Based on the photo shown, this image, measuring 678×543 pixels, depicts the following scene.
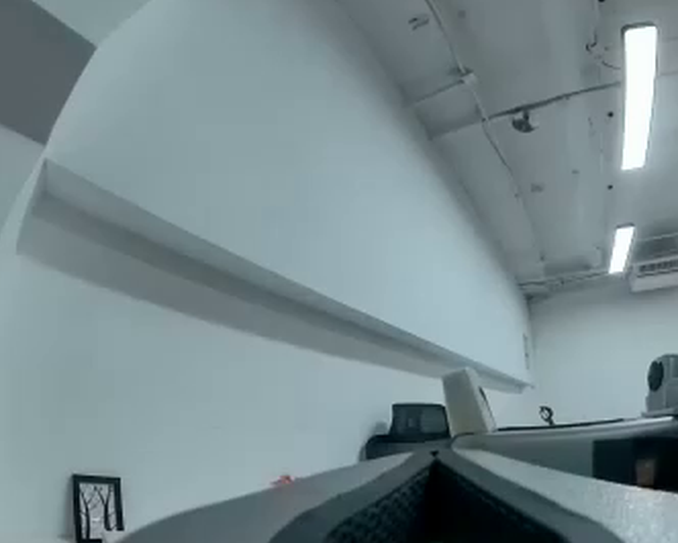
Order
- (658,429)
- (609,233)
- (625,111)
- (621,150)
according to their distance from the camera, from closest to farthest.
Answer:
(658,429) < (625,111) < (621,150) < (609,233)

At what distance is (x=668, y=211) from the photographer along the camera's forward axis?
2.467 meters

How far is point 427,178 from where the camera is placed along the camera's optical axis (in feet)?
6.786

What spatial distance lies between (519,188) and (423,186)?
1.538 m

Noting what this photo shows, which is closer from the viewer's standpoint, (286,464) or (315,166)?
(286,464)

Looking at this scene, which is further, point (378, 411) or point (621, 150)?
point (621, 150)

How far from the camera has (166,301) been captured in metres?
0.834

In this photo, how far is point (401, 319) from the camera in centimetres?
140.5

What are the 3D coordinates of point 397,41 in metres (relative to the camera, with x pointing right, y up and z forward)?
(0.285, 1.462, 1.722)

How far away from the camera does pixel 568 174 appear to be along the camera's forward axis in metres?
2.534

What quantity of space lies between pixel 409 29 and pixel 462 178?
1.479 metres

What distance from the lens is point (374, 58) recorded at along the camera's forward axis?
1805 millimetres

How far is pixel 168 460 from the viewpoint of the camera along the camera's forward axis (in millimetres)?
707

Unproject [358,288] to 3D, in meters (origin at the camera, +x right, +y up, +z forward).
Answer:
(0.074, -0.067, 1.217)

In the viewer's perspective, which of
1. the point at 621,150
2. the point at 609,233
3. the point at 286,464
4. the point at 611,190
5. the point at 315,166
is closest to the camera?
the point at 286,464

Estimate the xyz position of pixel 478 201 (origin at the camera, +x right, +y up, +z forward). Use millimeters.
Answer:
(1423, 771, 2969)

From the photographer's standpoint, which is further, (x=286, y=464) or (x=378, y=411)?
(x=378, y=411)

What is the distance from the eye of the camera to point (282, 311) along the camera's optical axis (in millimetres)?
1128

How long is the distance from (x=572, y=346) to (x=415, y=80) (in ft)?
15.185

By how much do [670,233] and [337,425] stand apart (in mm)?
5023

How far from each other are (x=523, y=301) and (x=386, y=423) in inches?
159.51

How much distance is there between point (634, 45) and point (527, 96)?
2.907ft

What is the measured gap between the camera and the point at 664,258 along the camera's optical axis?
2964 millimetres
